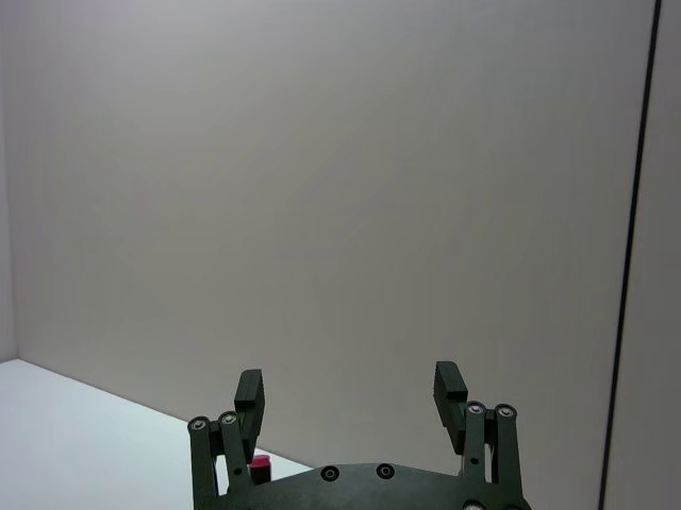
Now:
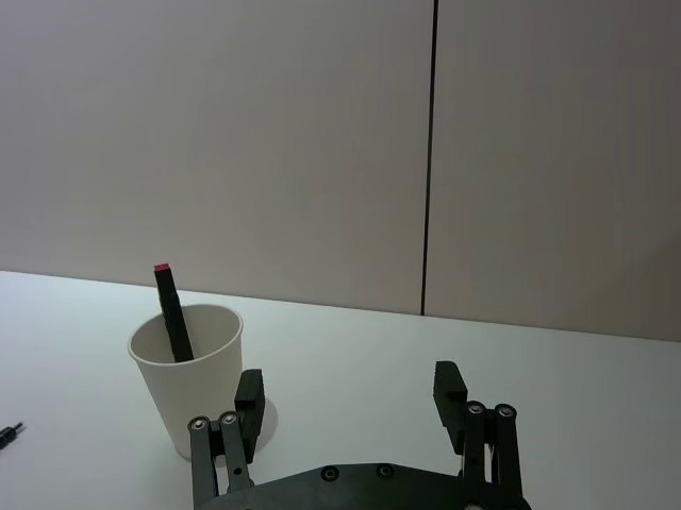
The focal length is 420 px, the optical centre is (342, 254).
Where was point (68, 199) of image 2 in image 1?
[173, 322]
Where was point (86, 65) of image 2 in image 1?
[229, 198]
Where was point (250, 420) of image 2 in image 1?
on the gripper
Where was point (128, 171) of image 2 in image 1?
[239, 305]
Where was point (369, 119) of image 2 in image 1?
[533, 296]
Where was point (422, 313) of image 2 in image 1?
out of view
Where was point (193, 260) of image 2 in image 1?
[282, 418]
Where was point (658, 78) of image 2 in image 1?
out of view
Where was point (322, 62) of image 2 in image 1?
[482, 224]
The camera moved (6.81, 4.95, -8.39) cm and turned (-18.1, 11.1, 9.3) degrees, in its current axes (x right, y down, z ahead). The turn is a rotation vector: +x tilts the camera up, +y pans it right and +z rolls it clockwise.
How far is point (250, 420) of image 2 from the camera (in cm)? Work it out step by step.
Same point in image 1: it moves with the camera, so can't triangulate
Depth ≈ 15.3 cm
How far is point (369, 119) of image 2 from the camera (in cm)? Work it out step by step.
Same point in image 1: (533, 296)
Lens distortion: small
With the camera's turn undone = (533, 296) rotated by (18.1, -11.1, -9.3) degrees = (439, 139)
Parallax in x = 439 - 369 = 70 px
Pixels from centre = 439 - 342 = 97 px
Depth = (focal length * move right - pixels from centre * move ahead) / parallax = (420 * 6.81 - 97 * (-8.39)) / 70 = (2860.2 - (-813.83)) / 70 = 3674.03 / 70 = 52.5 cm
